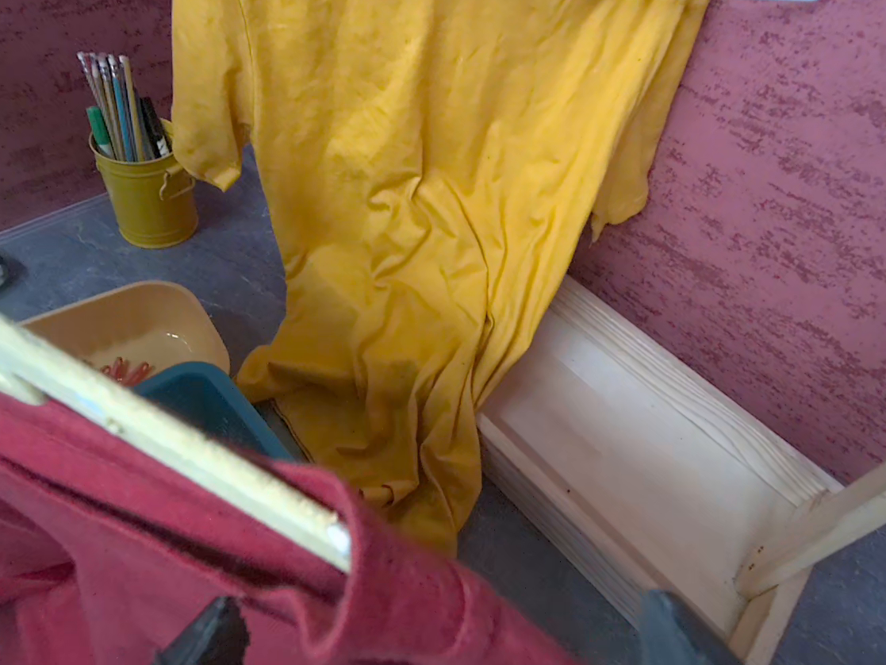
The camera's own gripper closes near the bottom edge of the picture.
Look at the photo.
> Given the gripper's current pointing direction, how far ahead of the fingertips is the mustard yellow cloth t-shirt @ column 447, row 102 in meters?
About 0.45 m
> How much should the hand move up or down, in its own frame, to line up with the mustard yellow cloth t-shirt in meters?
0.04 m up
